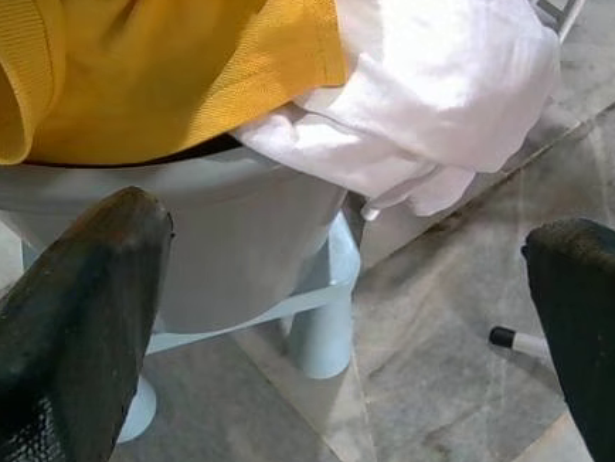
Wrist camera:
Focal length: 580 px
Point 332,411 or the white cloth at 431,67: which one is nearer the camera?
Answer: The white cloth at 431,67.
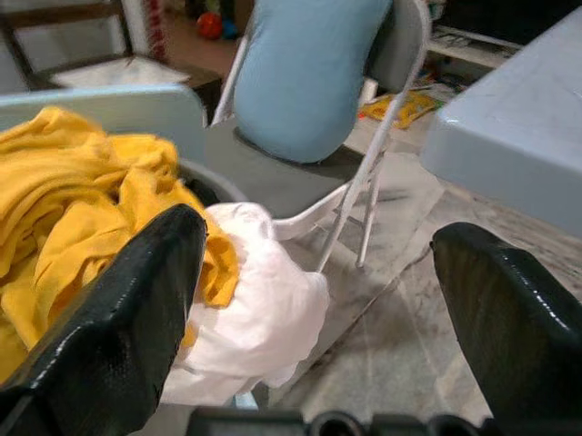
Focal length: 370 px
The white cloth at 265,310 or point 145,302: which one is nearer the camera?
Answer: Point 145,302.
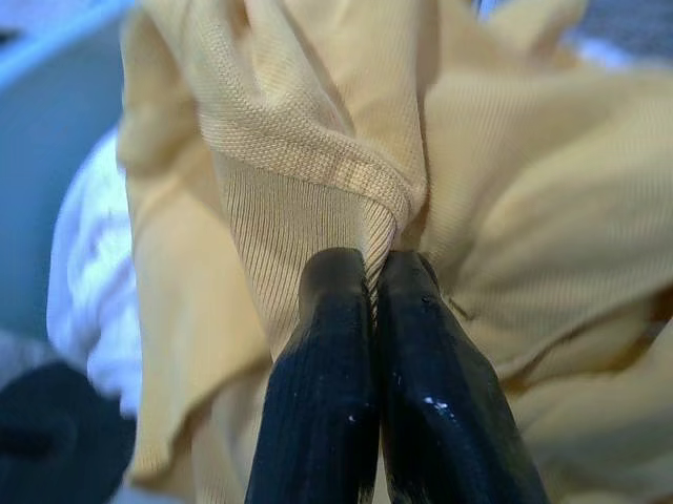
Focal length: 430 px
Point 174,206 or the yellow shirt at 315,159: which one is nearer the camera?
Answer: The yellow shirt at 315,159.
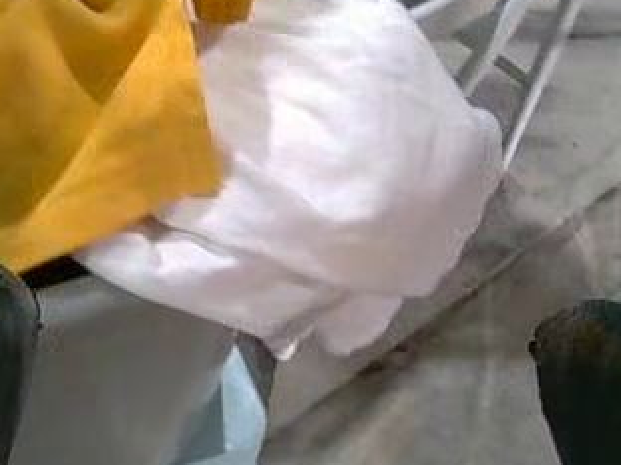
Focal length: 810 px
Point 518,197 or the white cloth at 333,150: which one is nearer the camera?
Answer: The white cloth at 333,150.
